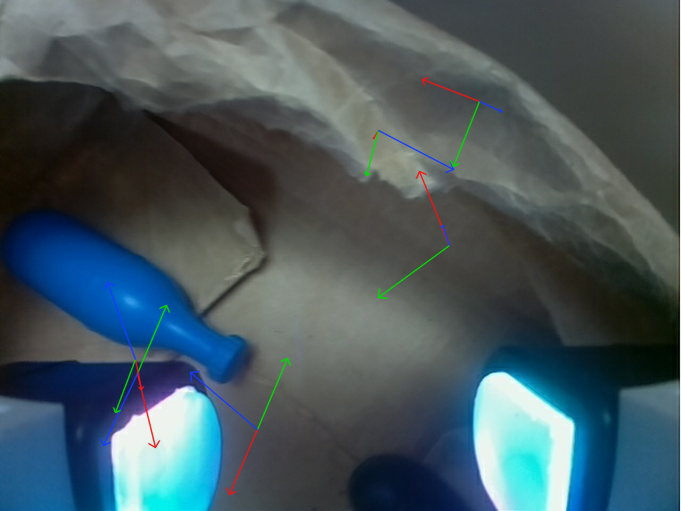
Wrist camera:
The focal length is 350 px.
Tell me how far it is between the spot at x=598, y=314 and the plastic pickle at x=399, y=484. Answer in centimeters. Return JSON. {"result_cm": 9.7}
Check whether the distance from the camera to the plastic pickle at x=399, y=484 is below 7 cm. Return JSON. {"result": false}
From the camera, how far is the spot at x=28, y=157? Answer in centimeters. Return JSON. {"result_cm": 13.8}
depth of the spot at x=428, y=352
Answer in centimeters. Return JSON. {"result_cm": 13.7}
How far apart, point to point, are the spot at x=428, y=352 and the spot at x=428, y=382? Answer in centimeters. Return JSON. {"result_cm": 1.2}
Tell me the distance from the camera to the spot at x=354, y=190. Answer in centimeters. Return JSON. {"result_cm": 14.1}
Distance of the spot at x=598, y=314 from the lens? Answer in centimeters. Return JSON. {"result_cm": 11.9}
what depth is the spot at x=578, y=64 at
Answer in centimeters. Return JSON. {"result_cm": 14.0}
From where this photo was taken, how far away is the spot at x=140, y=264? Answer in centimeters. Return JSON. {"result_cm": 13.4}
